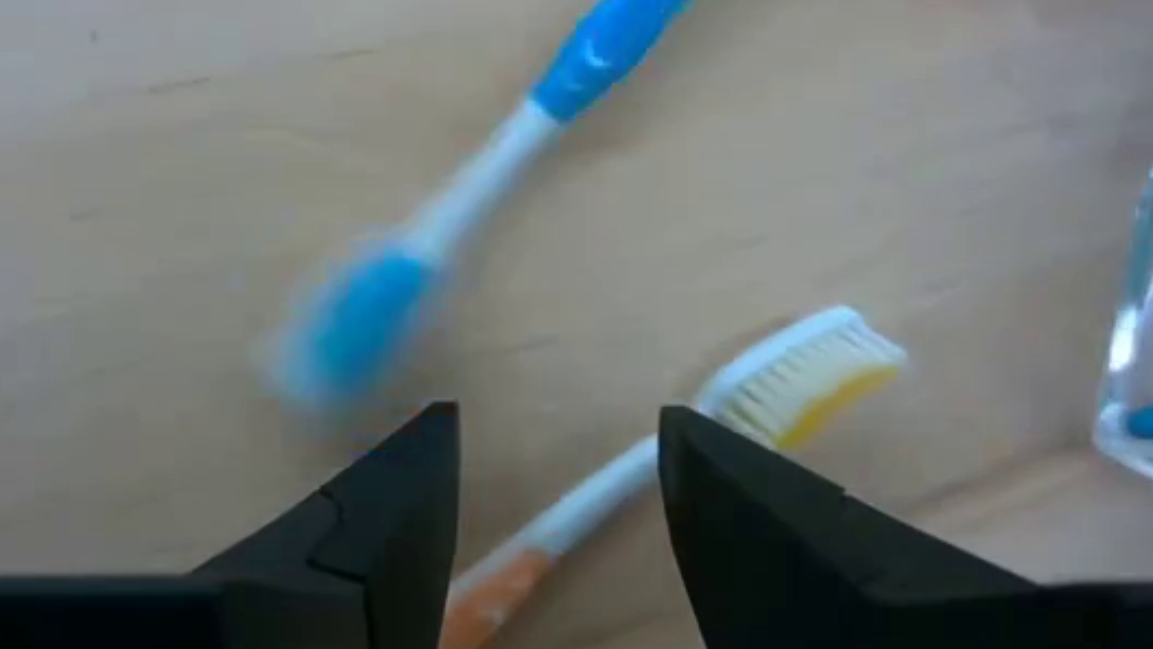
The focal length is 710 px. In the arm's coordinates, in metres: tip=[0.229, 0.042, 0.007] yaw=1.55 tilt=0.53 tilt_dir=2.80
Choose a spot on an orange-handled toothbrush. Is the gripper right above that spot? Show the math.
Orange-handled toothbrush: pixel (601, 494)
Where the gripper would land: (546, 430)
Gap right in the picture ≈ 0.009 m
Gap up in the picture ≈ -0.011 m
Picture right, in the arm's axes = (cos(yaw), sin(yaw)) = (cos(1.55), sin(1.55)) = (0.021, 1.000)
Picture up, in the arm's axes = (-sin(yaw), cos(yaw)) = (-1.000, 0.021)
Move = gap right × picture right + gap up × picture up = 0.009 × (0.021, 1.000) + (-0.011) × (-1.000, 0.021) = (0.011, 0.009) m
Target = tip + move = (0.229, 0.042) + (0.011, 0.009) = (0.240, 0.051) m
Length of the move = √(0.011² + 0.009²) = 0.014 m
Lined up (within 0.02 m)? 0.014 < 0.02, so yes
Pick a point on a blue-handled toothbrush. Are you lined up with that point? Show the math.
Blue-handled toothbrush: pixel (512, 127)
Where the gripper would land: (546, 430)
Gap right in the picture ≈ -0.005 m
Gap up in the picture ≈ 0.052 m
Picture right, in the arm's axes = (cos(yaw), sin(yaw)) = (cos(1.55), sin(1.55)) = (0.021, 1.000)
Picture up, in the arm's axes = (-sin(yaw), cos(yaw)) = (-1.000, 0.021)
Move = gap right × picture right + gap up × picture up = -0.005 × (0.021, 1.000) + 0.052 × (-1.000, 0.021) = (-0.052, -0.004) m
Target = tip + move = (0.229, 0.042) + (-0.052, -0.004) = (0.177, 0.038) m
Length of the move = √((-0.052)² + (-0.004)²) = 0.052 m
Lined up (within 0.02 m)? 0.052 ≥ 0.02, so no
